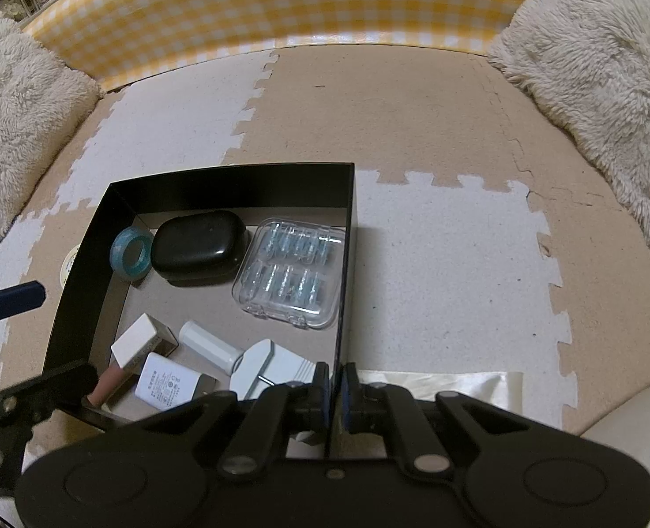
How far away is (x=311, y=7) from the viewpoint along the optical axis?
356 millimetres

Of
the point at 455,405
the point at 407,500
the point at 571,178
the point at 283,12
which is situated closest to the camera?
the point at 407,500

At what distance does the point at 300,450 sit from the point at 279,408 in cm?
10.1

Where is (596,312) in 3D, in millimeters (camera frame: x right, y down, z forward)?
(215, 34, 194)

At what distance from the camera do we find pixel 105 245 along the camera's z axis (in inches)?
8.67

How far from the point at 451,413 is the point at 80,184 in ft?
1.55

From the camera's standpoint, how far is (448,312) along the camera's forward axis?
21.1cm

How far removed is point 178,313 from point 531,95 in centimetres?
46.6

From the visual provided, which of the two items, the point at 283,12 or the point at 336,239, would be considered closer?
the point at 336,239

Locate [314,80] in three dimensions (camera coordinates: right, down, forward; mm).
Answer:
(-14, -229, 363)

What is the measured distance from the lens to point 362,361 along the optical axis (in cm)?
20.2

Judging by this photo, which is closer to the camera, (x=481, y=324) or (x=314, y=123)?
(x=481, y=324)

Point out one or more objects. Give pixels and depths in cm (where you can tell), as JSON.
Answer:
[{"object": "tape roll", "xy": [131, 253], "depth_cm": 22.8}, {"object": "black box", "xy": [347, 248]}, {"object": "black case", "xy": [197, 248], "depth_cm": 22.1}, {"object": "clear plastic case", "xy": [291, 272]}]

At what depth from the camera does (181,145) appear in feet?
1.09

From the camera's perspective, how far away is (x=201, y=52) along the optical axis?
43.5cm

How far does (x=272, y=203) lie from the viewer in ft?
0.77

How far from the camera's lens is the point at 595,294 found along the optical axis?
0.20 meters

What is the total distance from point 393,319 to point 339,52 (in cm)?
38.7
